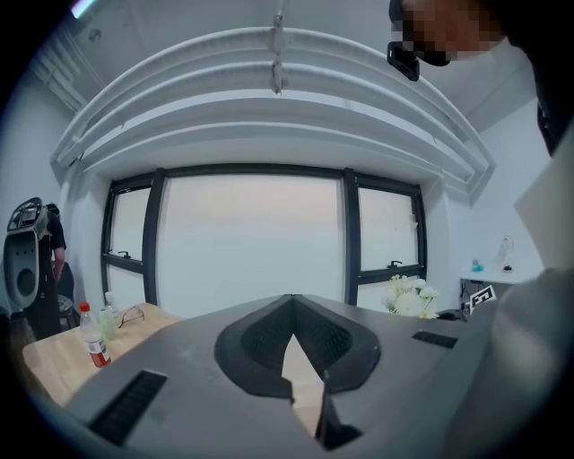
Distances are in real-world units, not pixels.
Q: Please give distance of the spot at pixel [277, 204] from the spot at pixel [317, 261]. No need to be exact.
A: About 521 mm apart.
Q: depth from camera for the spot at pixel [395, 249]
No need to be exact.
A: About 1052 mm from the camera.
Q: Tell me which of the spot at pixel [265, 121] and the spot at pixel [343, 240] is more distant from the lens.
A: Farther: the spot at pixel [343, 240]
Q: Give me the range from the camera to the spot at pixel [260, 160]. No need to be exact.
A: 954 mm or so.
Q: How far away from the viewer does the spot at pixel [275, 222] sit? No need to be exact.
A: Somewhere near 996 mm.
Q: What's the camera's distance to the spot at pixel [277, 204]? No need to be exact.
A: 1016 mm or so.
